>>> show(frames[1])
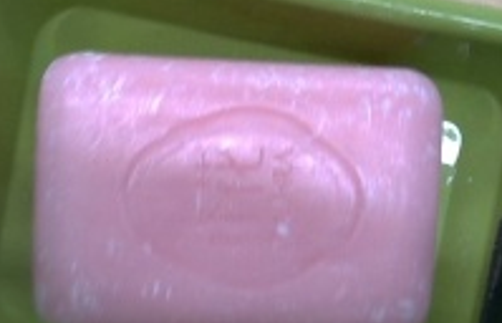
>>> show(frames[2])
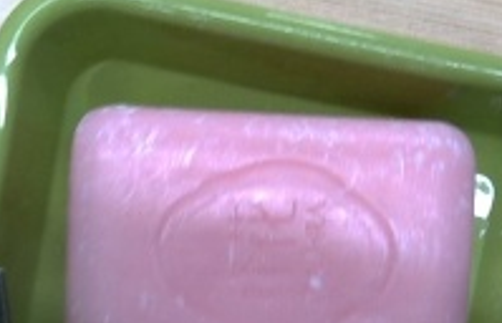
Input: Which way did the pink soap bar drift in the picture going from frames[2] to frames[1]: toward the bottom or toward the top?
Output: toward the top
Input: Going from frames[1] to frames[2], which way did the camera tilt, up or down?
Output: up
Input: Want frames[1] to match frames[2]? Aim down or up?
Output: up
